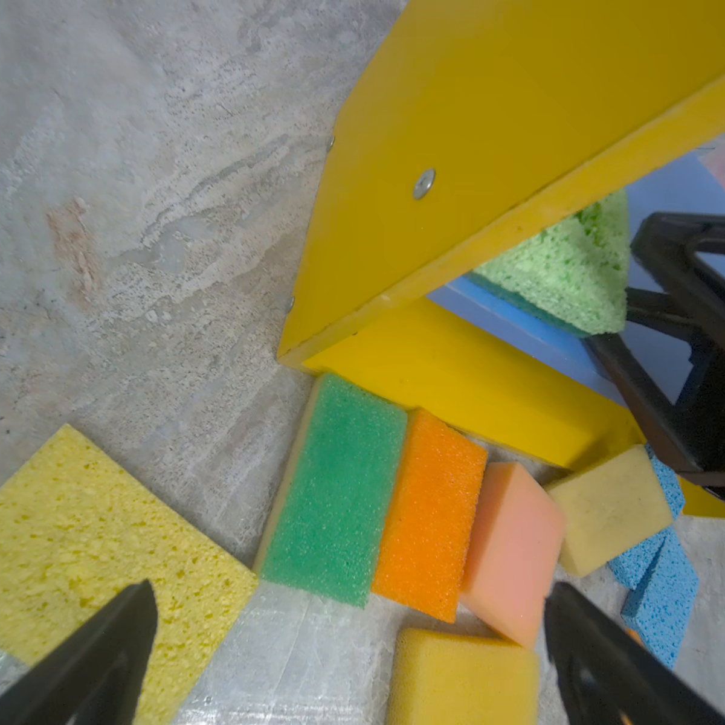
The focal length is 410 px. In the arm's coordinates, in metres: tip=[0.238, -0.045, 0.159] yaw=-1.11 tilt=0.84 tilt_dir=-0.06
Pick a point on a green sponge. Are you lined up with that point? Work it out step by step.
Green sponge: at (328, 515)
Where the gripper would land if it went straight down: (215, 537)
Error right in the image: about 0.062 m
Error up in the image: about 0.008 m
Image right, in the arm's axes = (cos(yaw), sin(yaw)) = (cos(-1.11), sin(-1.11)) = (0.445, -0.896)
Image up, in the arm's axes = (-sin(yaw), cos(yaw)) = (0.896, 0.445)
Move = error right * image right + error up * image up = 0.062 * (0.445, -0.896) + 0.008 * (0.896, 0.445) = (0.035, -0.052) m
New position = tip + move = (0.238, -0.045) + (0.035, -0.052) = (0.273, -0.097) m
Length of the move = sqrt(0.035^2 + (-0.052)^2) = 0.063 m
Lined up (within 0.02 m)? 0.063 >= 0.02, so no
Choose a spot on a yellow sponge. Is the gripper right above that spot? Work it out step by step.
Yellow sponge: at (70, 534)
Where the gripper would land if it went straight down: (215, 537)
Error right in the image: about -0.064 m
Error up in the image: about 0.006 m
Image right, in the arm's axes = (cos(yaw), sin(yaw)) = (cos(-1.11), sin(-1.11)) = (0.445, -0.896)
Image up, in the arm's axes = (-sin(yaw), cos(yaw)) = (0.896, 0.445)
Move = error right * image right + error up * image up = -0.064 * (0.445, -0.896) + 0.006 * (0.896, 0.445) = (-0.023, 0.060) m
New position = tip + move = (0.238, -0.045) + (-0.023, 0.060) = (0.215, 0.015) m
Length of the move = sqrt((-0.023)^2 + 0.060^2) = 0.064 m
Lined up (within 0.02 m)? 0.064 >= 0.02, so no
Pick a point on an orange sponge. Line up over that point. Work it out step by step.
Orange sponge: at (440, 469)
Where the gripper would land if it went straight down: (215, 537)
Error right in the image: about 0.151 m
Error up in the image: about 0.032 m
Image right, in the arm's axes = (cos(yaw), sin(yaw)) = (cos(-1.11), sin(-1.11)) = (0.445, -0.896)
Image up, in the arm's axes = (-sin(yaw), cos(yaw)) = (0.896, 0.445)
Move = error right * image right + error up * image up = 0.151 * (0.445, -0.896) + 0.032 * (0.896, 0.445) = (0.096, -0.121) m
New position = tip + move = (0.238, -0.045) + (0.096, -0.121) = (0.334, -0.166) m
Length of the move = sqrt(0.096^2 + (-0.121)^2) = 0.154 m
Lined up before moving (within 0.02 m)? 0.154 >= 0.02, so no
